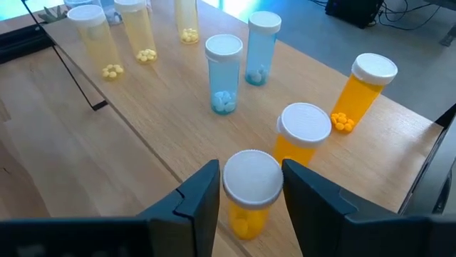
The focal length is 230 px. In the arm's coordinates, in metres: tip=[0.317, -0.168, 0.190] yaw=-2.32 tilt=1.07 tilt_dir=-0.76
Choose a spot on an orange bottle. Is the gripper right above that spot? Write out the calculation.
Orange bottle: pixel (249, 193)
Spot straight below the gripper: (255, 168)
Offset right in the image ≈ -0.004 m
Offset up in the image ≈ -0.016 m
Image right, in the arm's axes = (cos(yaw), sin(yaw)) = (cos(-2.32), sin(-2.32)) = (-0.681, -0.732)
Image up, in the arm's axes = (-sin(yaw), cos(yaw)) = (0.732, -0.681)
Move = offset right × image right + offset up × image up = -0.004 × (-0.681, -0.732) + (-0.016) × (0.732, -0.681) = (-0.009, 0.014) m
New position = tip + move = (0.317, -0.168) + (-0.009, 0.014) = (0.308, -0.154) m
Distance to move = √((-0.009)² + 0.014²) = 0.017 m
Lined up (within 0.02 m)? 0.017 < 0.02, so yes
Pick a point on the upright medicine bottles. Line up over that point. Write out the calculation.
Upright medicine bottles: pixel (226, 71)
Spot straight below the gripper: (255, 168)
Offset right in the image ≈ -0.015 m
Offset up in the image ≈ 0.082 m
Image right, in the arm's axes = (cos(yaw), sin(yaw)) = (cos(-2.32), sin(-2.32)) = (-0.681, -0.732)
Image up, in the arm's axes = (-sin(yaw), cos(yaw)) = (0.732, -0.681)
Move = offset right × image right + offset up × image up = -0.015 × (-0.681, -0.732) + 0.082 × (0.732, -0.681) = (0.070, -0.045) m
New position = tip + move = (0.317, -0.168) + (0.070, -0.045) = (0.387, -0.213) m
Distance to move = √(0.070² + (-0.045)²) = 0.083 m
Lined up already (within 0.02 m)? 0.083 ≥ 0.02, so no
